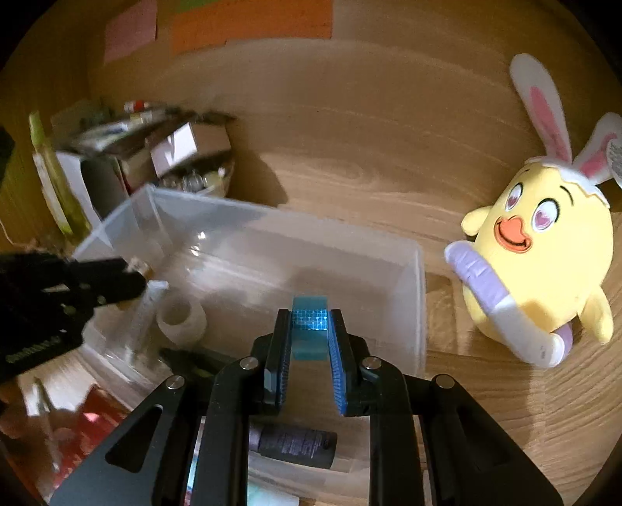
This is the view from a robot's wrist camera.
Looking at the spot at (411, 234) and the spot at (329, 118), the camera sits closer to the spot at (329, 118).
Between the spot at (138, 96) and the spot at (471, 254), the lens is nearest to the spot at (471, 254).
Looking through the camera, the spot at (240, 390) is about 2.4 inches away.
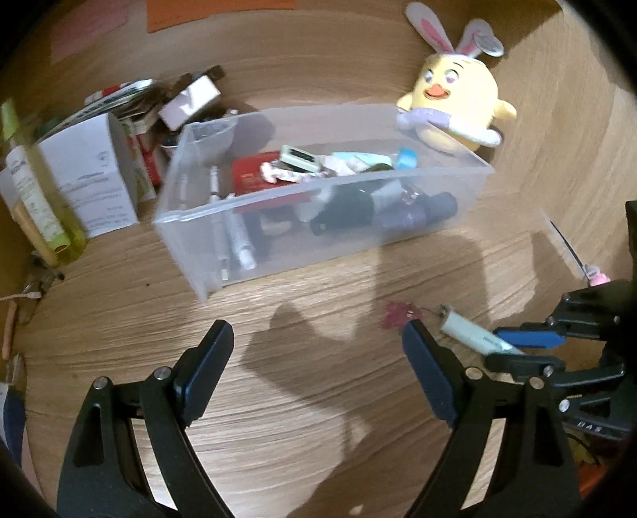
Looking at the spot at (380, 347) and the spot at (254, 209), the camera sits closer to the spot at (254, 209).
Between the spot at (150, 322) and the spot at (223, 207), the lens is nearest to the spot at (223, 207).
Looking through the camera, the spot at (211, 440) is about 4.1 inches away.
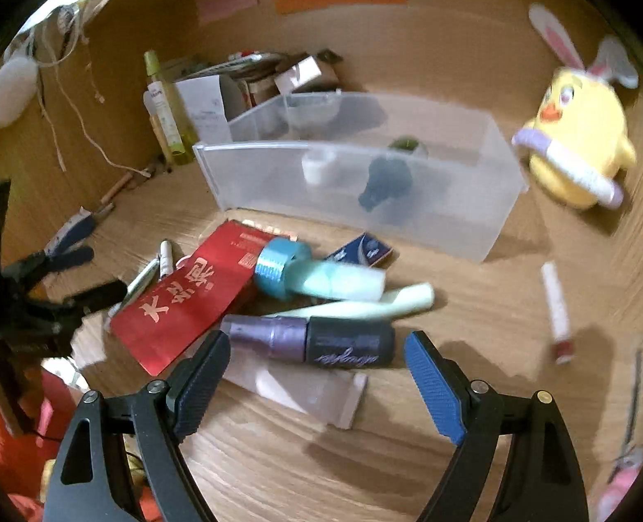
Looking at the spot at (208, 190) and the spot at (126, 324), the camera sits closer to the spot at (126, 324).
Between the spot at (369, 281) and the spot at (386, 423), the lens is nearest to the spot at (386, 423).
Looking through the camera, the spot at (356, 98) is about 9.9 inches away.
